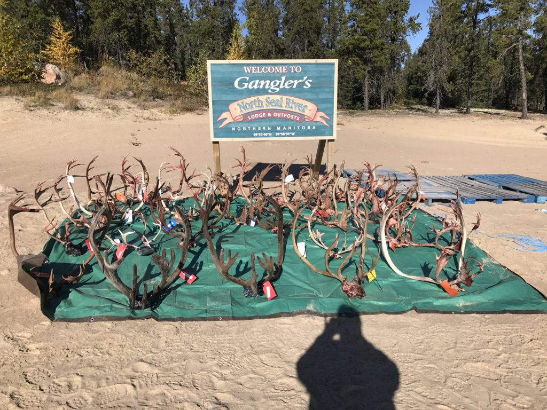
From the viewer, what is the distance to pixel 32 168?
8.23 metres

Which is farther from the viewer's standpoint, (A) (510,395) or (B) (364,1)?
(B) (364,1)

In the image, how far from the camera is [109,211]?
390cm

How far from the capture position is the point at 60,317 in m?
3.02

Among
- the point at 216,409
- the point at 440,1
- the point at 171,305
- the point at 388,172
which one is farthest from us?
the point at 440,1

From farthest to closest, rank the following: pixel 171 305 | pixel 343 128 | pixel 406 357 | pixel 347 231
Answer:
pixel 343 128 > pixel 347 231 > pixel 171 305 > pixel 406 357

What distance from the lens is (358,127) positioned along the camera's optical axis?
52.7 feet

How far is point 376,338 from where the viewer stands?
2867mm

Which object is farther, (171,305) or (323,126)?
(323,126)

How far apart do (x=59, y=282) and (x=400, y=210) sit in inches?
152

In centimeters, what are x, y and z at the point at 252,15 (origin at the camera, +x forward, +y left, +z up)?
(2819, 159, 1425)

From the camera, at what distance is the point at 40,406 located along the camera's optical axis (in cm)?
220

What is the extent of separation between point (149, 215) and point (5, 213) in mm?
2073

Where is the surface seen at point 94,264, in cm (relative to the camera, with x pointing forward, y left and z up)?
(383, 183, -61)

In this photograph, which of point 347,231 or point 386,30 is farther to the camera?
point 386,30

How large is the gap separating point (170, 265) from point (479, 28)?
28945 mm

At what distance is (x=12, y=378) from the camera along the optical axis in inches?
94.8

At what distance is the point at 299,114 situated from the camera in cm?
638

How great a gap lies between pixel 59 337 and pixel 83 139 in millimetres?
9627

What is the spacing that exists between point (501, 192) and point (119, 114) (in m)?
12.4

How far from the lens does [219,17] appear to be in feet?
106

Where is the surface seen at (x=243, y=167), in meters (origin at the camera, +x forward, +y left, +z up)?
(5.04, 0.40, 0.50)

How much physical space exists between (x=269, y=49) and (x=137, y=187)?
22.1 meters
